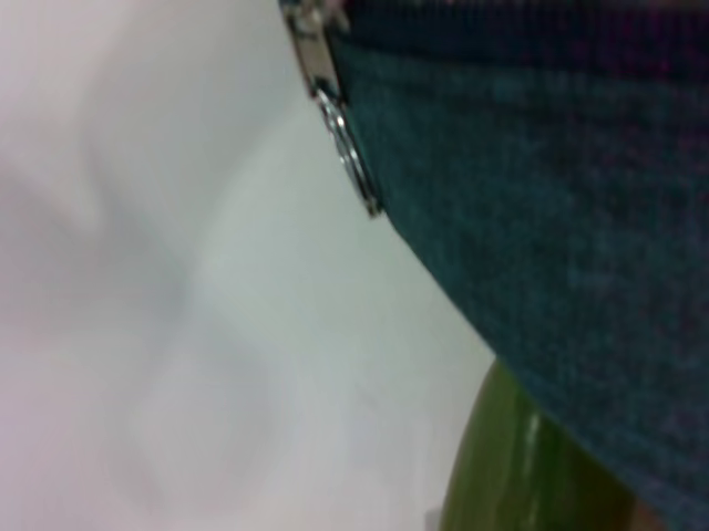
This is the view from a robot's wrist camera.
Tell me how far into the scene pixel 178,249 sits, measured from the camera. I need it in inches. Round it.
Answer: 10in
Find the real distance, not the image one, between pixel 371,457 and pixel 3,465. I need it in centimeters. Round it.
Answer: 15cm
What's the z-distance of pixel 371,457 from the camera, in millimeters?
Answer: 224mm
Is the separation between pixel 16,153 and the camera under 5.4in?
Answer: no
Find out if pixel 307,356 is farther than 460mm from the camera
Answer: no
